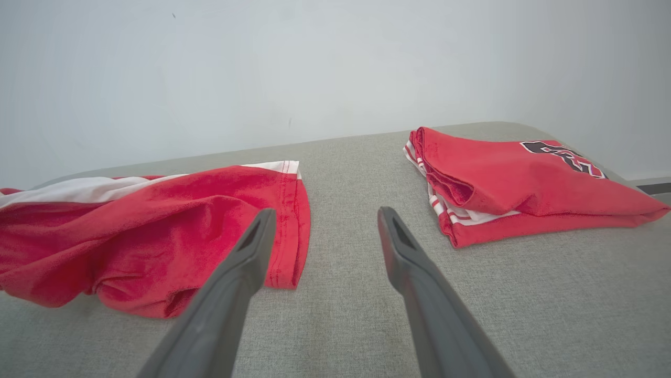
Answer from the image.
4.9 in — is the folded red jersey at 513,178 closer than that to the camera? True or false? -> false
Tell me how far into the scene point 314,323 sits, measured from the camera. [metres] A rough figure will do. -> approx. 0.19 m
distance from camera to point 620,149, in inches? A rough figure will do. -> approx. 25 in
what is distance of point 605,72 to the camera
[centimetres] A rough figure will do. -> approx. 54 cm
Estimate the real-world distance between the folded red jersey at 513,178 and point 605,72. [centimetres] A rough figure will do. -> approx. 60 cm
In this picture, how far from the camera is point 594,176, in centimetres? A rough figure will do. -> approx. 28 cm
